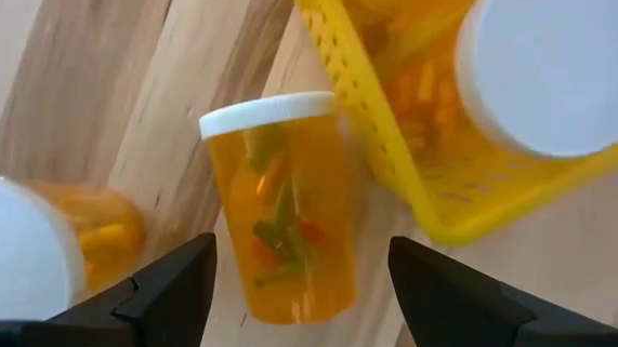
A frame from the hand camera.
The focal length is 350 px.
A puck slides from the basket at (470, 191) horizontally toward the right border of the image. Will it go over the image's central vertical line? Answer: No
If you stood beside the camera facing the same way as the lens, which side is the basket at (470, 191) on, right or left? Answer: Right
Seen from the camera, to align the gripper with the white cap at (539, 43), should I move the gripper left or right? Answer: Right
